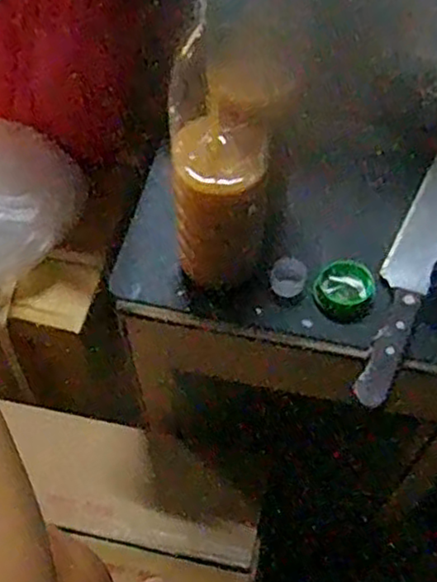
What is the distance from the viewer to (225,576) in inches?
25.65

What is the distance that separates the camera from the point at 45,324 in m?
0.777

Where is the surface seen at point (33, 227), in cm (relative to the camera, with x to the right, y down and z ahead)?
(-21.4, -6.8, 77.8)

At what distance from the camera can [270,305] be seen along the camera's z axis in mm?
618

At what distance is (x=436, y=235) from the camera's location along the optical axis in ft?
2.109

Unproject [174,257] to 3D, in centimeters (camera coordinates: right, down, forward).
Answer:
(-4.2, -2.7, 62.8)

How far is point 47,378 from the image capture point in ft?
2.558

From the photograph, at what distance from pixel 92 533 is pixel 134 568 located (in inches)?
2.49

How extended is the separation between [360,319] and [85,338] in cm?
34.5

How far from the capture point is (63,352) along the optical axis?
2.562ft

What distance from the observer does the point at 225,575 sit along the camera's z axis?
25.67 inches

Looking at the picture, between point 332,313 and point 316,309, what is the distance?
0.014 meters

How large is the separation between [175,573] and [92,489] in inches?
5.62

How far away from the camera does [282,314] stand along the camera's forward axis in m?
0.609

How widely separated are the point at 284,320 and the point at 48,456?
0.341m

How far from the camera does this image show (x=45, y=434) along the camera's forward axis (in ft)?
2.501

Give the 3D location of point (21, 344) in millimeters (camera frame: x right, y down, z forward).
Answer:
(-236, 66, 774)

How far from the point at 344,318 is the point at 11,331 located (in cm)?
40.0
